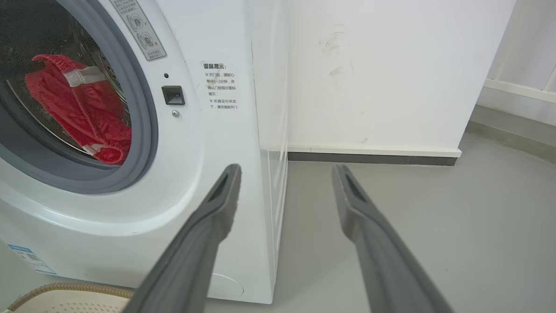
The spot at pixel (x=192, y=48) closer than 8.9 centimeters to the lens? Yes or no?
no

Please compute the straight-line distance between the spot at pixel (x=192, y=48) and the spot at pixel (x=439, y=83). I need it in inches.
32.3 inches

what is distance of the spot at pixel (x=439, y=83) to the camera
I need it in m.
0.743 meters

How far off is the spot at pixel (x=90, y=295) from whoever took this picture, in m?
0.409 meters

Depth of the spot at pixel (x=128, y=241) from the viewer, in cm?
41.0 centimeters

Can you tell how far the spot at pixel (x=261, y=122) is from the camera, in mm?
285 millimeters

